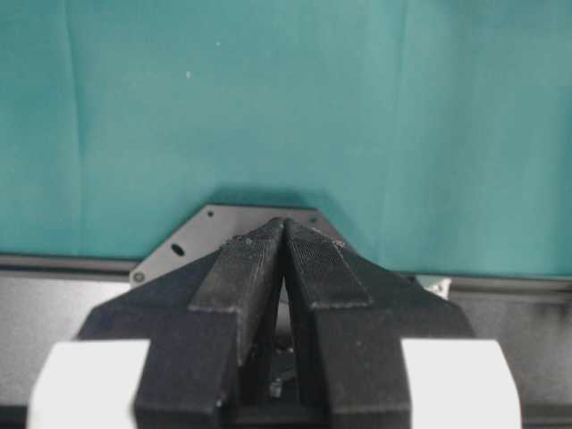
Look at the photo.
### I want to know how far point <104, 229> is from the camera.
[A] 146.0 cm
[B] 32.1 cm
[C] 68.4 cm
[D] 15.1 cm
B

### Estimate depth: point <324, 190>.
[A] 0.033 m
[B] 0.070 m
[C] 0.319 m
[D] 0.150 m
C

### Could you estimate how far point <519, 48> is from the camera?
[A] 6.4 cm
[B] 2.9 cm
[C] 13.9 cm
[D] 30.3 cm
D

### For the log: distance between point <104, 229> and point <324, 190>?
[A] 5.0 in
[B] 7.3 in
A

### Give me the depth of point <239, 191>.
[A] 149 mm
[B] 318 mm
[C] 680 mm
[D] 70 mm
B

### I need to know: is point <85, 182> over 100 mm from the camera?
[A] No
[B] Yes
B

